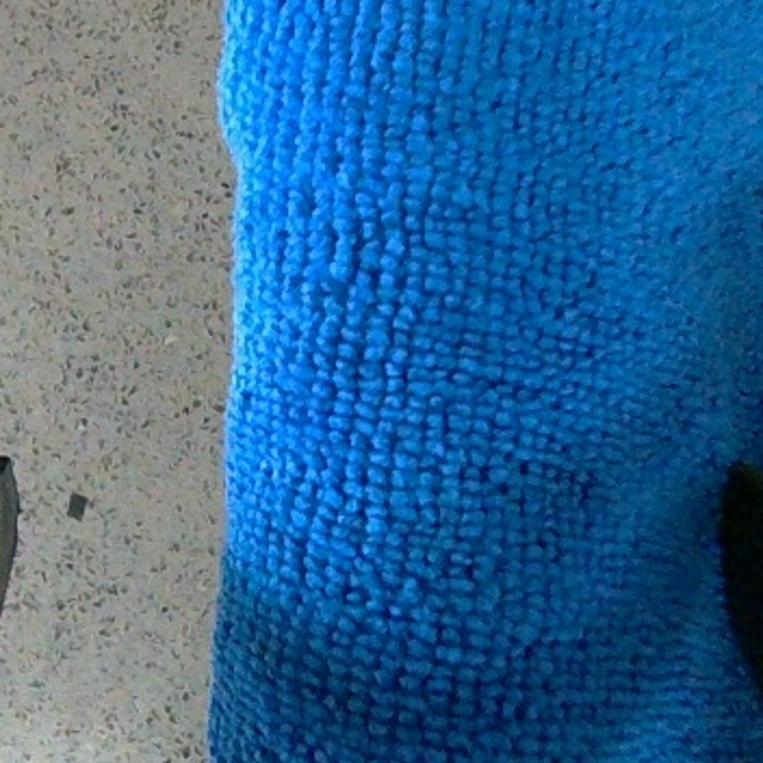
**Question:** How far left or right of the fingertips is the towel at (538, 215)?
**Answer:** 16 mm right.

